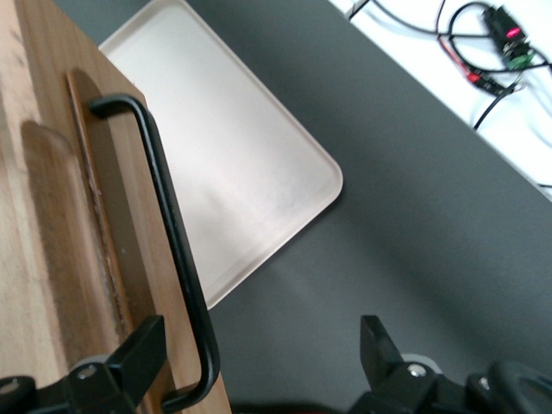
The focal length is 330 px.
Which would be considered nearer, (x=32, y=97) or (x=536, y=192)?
(x=32, y=97)

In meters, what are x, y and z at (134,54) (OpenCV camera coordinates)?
(-0.210, -0.221, 0.477)

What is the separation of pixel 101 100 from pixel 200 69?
31.6cm

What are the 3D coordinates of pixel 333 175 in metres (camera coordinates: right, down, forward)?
(0.070, -0.042, 0.435)

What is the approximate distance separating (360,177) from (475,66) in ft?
0.727

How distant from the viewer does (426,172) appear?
1.399 feet

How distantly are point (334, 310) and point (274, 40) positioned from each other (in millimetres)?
376

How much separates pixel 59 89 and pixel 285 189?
30.1 centimetres

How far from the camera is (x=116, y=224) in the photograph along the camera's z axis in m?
0.167

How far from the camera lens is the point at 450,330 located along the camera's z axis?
40.4cm

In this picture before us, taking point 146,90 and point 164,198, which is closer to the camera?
point 164,198

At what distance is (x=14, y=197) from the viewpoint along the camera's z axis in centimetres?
13.3

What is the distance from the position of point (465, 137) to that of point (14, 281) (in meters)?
0.482

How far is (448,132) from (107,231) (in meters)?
0.419

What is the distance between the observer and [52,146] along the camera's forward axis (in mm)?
151

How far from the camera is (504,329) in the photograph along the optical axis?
399 millimetres

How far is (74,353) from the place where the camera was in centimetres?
12.6

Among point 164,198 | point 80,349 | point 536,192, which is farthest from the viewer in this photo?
point 536,192

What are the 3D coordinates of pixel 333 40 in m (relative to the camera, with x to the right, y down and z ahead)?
(0.074, -0.231, 0.456)

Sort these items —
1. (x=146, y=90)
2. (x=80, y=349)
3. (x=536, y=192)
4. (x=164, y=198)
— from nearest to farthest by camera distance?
(x=80, y=349), (x=164, y=198), (x=536, y=192), (x=146, y=90)

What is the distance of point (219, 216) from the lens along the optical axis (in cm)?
44.3

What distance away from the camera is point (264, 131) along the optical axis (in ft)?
1.474

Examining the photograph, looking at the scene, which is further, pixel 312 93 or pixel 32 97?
pixel 312 93
